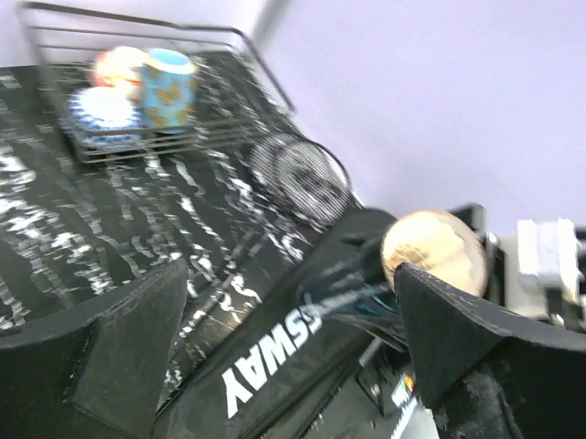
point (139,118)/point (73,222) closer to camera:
Point (73,222)
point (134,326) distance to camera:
10.1 cm
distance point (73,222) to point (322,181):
50.1 cm
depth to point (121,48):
60.1 cm
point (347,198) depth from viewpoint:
83.6 cm
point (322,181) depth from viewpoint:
81.8 cm
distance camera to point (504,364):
7.2 cm
